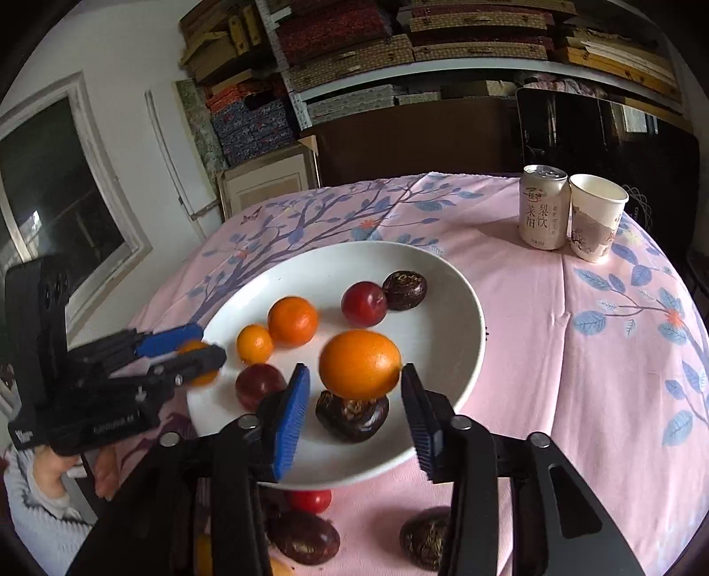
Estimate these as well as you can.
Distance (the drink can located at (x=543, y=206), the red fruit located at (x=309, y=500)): 0.33 m
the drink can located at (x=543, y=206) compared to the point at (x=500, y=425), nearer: the point at (x=500, y=425)
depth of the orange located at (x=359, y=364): 0.12 m
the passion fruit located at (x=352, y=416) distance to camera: 0.16 m
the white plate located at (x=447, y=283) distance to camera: 0.23 m
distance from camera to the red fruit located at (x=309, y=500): 0.13 m
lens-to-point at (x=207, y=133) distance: 1.19 m
